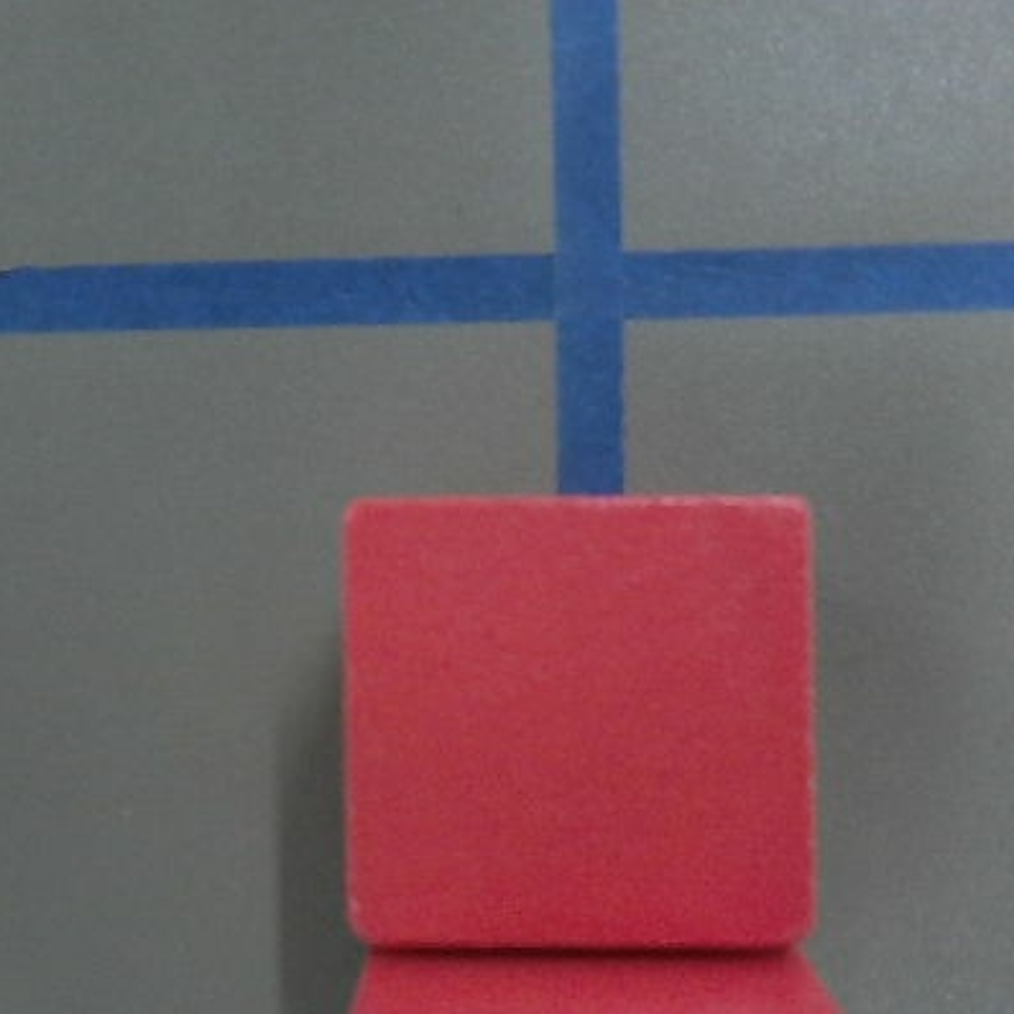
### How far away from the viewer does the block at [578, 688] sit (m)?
0.130

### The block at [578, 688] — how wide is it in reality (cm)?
5.1

